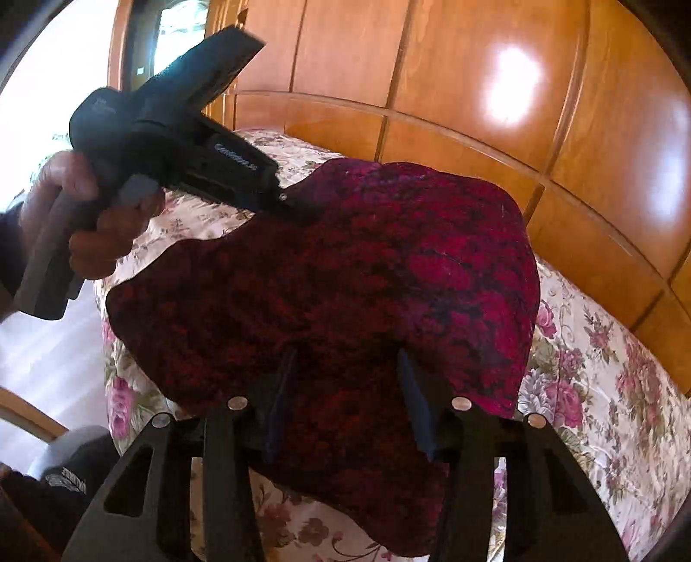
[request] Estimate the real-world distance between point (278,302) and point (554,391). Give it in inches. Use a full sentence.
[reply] The 3D distance between point (278,302) and point (554,391) comes to 10.9in.
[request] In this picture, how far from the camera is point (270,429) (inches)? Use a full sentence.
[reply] The z-distance from the camera to point (270,429) is 2.7in.
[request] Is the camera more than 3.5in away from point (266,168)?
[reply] Yep
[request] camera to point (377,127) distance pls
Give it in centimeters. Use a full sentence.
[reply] The distance from the camera to point (377,127) is 57.0cm.
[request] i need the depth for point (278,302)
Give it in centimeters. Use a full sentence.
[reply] Relative to the camera, point (278,302) sits at a depth of 14.6cm.
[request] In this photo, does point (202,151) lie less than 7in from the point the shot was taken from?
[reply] Yep
